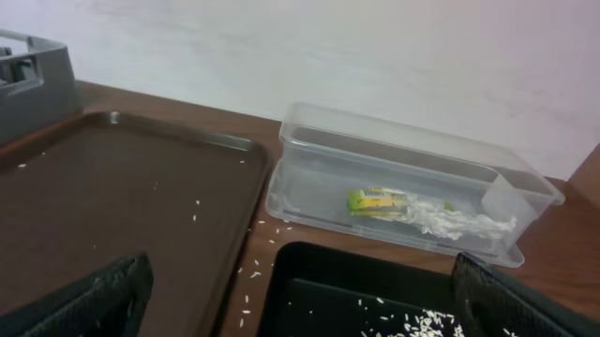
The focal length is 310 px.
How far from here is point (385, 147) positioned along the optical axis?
45.2 centimetres

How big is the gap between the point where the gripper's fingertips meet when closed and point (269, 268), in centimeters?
21.8

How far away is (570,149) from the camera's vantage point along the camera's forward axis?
1.962 ft

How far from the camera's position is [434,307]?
0.290 metres

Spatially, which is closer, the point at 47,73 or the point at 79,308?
the point at 79,308

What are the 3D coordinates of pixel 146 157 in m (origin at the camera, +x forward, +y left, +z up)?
(0.419, 0.208, 0.013)

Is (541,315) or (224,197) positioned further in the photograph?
(224,197)

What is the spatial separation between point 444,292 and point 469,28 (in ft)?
1.449

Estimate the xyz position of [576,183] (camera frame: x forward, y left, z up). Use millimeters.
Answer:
(616, -570, -33)

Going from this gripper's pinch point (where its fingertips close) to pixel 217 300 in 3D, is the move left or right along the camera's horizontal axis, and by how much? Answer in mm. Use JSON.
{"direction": "left", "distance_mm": 67}

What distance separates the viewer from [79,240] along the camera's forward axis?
284mm

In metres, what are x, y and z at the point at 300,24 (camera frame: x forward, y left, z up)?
(0.522, -0.006, 0.245)

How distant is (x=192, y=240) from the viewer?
310 millimetres

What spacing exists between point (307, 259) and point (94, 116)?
411 millimetres

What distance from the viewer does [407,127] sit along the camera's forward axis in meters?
0.439

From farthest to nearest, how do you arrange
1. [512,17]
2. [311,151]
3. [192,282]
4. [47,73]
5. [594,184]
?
[594,184] → [512,17] → [47,73] → [311,151] → [192,282]

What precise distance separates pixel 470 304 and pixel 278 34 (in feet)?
1.740

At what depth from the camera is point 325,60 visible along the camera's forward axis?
54.8 cm

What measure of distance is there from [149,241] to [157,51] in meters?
0.409

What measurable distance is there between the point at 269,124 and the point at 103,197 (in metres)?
0.326

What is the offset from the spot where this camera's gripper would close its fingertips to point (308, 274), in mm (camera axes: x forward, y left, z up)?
(196, -11, -68)

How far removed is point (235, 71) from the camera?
572 millimetres

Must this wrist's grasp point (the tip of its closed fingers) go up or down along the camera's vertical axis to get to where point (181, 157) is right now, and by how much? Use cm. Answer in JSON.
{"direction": "up", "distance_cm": 4.8}

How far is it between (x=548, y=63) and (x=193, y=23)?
62.5cm

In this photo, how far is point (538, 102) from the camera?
0.557 meters

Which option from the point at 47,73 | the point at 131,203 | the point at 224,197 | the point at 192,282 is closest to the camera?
the point at 192,282

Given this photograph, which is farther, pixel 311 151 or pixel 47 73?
pixel 47 73
